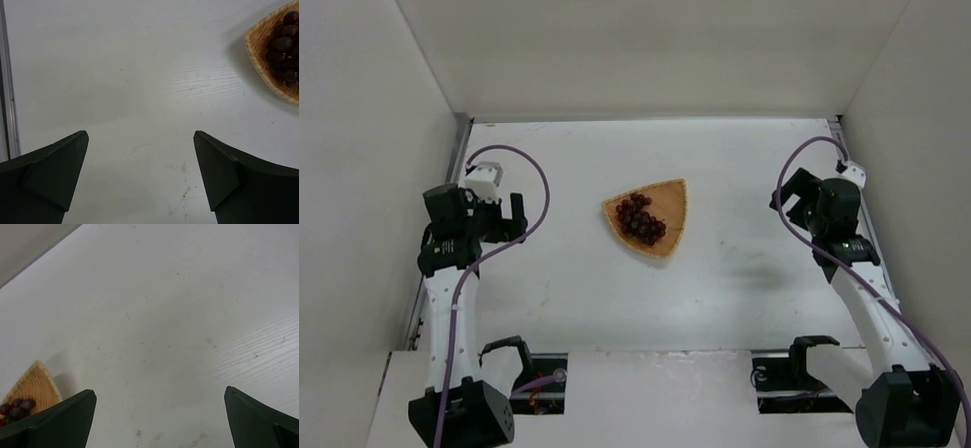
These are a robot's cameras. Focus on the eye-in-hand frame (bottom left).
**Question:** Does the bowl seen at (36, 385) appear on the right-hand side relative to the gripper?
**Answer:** no

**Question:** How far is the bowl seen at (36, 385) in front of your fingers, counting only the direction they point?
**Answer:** around 14.6 cm

